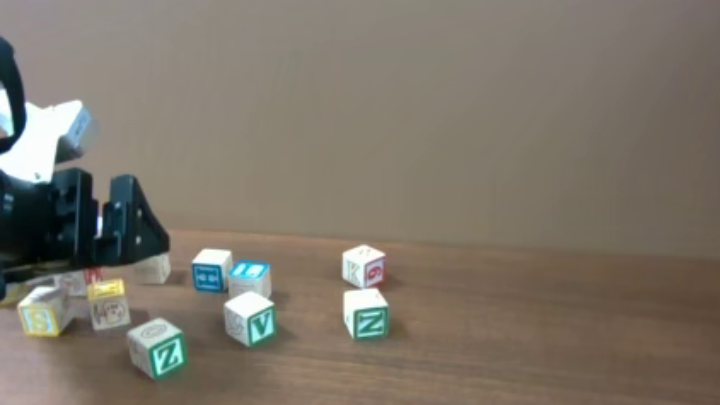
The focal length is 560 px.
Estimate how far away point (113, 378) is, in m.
0.412
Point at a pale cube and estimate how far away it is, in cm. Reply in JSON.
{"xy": [248, 308], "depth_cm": 44.4}
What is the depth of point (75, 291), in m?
0.513
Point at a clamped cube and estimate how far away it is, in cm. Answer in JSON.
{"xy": [106, 298], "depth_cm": 46.3}
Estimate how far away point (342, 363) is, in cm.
43.2
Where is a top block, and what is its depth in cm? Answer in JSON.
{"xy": [365, 260], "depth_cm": 52.6}
